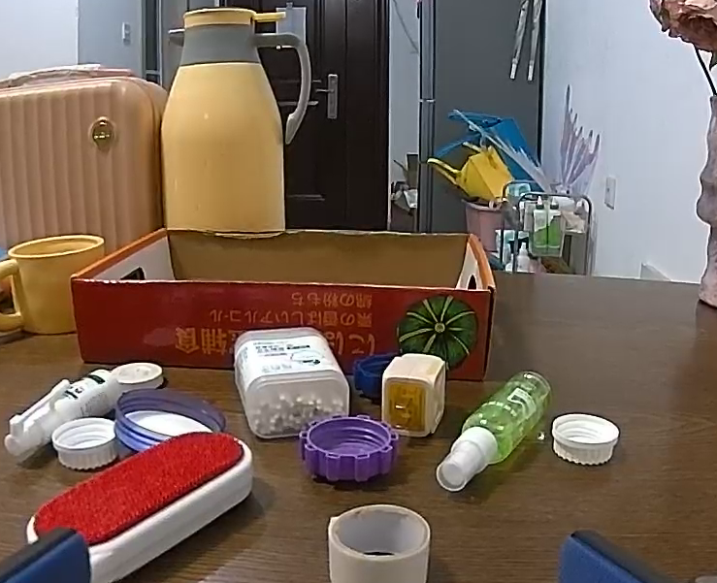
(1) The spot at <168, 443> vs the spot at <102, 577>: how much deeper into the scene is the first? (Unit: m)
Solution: 0.09 m
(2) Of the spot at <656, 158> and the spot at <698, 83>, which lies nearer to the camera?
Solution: the spot at <698, 83>
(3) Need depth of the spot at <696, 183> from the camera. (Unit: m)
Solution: 1.40 m
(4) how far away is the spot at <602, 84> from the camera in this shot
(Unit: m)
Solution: 2.14 m
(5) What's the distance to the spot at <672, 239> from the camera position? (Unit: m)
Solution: 1.54 m
